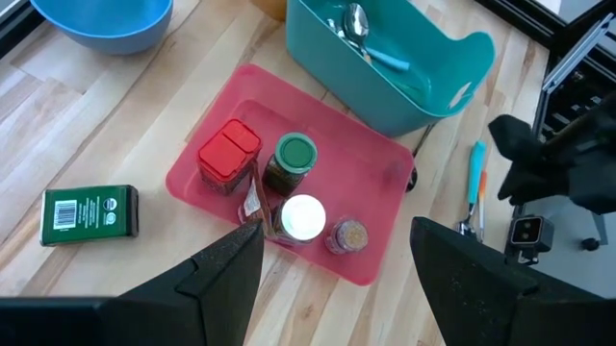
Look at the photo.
Image question: is the small green box at (x=87, y=212) up or down from the red-lidded container at (x=227, y=154)? Down.
Which is farther from the robot gripper's fingertips: the green-lidded jar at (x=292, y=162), or the pink tray at (x=356, y=181)? The pink tray.
are your jaws left of the red-lidded container at (x=227, y=154)? True or false? False.
To narrow the gripper's gap from the small green box at (x=87, y=212), is a move to the left or to the right needed? Left.
